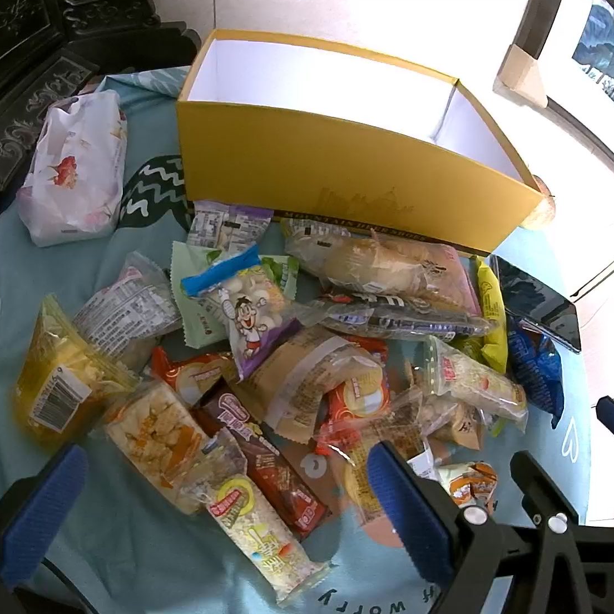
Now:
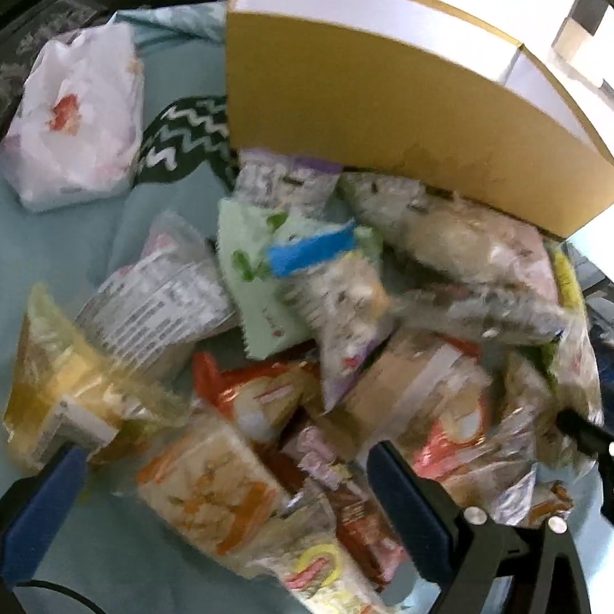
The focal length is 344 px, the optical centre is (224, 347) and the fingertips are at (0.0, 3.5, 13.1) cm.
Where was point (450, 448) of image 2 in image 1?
[352, 420]
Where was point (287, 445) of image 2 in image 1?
[209, 403]
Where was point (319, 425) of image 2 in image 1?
[235, 393]
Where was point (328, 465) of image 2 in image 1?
[242, 422]
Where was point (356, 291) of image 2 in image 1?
[255, 294]
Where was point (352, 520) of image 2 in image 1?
[264, 466]
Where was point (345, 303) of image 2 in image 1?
[250, 307]
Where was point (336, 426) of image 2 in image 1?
[247, 395]
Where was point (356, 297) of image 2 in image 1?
[256, 299]
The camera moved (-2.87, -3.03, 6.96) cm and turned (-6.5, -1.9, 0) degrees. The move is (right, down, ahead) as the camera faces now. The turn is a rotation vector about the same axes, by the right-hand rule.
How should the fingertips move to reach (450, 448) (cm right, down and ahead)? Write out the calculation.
In image 1: (352, 420)
Lens distortion: too large to triangulate
Depth: about 15.2 cm
Right of the camera: about 12.3 cm
Down from the camera: about 5.5 cm
From the fingertips = (right, down, depth) - fingertips = (12.3, 5.5, 15.2) - (0.0, 3.5, 13.1) = (12.3, 2.0, 2.1) cm
Is that point where the fingertips would close? no
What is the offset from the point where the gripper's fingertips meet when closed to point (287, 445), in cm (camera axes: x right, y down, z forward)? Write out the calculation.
In image 1: (209, 403)
Lens distortion: small
Corrected for the turn = (209, 403) rotated by (6.5, 1.9, 0) degrees = (221, 363)
Parallax in y = 363 - 445 = -82 px
Pixels from centre = 363 - 347 = 16 px
Depth = (focal length * move down - pixels from centre * move ahead) / parallax = (344 * (-3.03) - 16 * 6.96) / (-82) = (-1042.32 - 111.36) / (-82) = -1153.68 / (-82) = 14.1 cm
Right of the camera: about 2.6 cm
Down from the camera: about 4.2 cm
From the fingertips = (right, down, depth) - fingertips = (2.6, 4.2, 14.1) - (0.0, 3.5, 13.1) = (2.6, 0.7, 1.0) cm
Is that point where the fingertips would close? maybe
